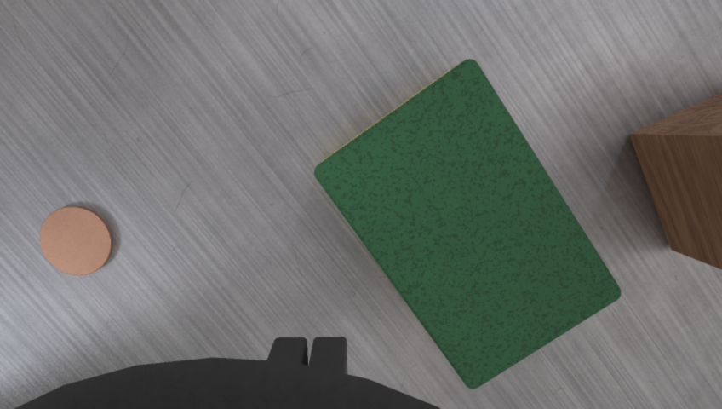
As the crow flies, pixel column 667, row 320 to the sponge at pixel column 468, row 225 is 9.5 centimeters.
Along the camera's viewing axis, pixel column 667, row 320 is 16.8 centimeters out.
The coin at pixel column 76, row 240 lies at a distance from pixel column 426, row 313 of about 12.5 centimeters.
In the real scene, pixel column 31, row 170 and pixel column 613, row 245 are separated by 20.9 centimeters, point to point.
